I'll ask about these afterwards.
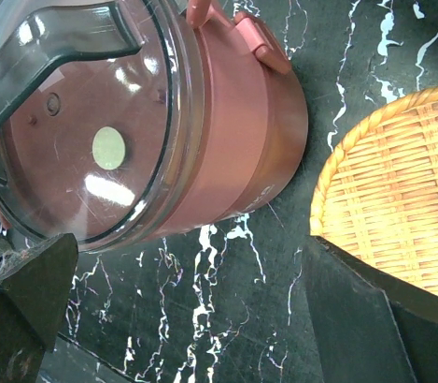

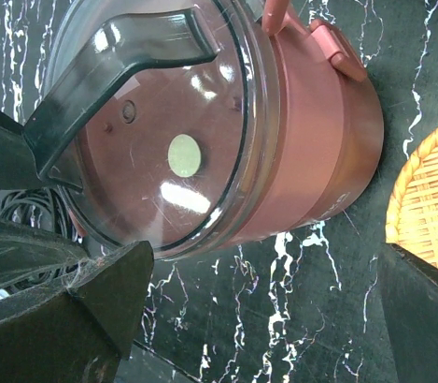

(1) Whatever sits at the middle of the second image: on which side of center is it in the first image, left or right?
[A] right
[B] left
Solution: B
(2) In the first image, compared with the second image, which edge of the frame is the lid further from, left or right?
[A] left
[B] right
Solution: B
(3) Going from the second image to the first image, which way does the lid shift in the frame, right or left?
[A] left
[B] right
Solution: A
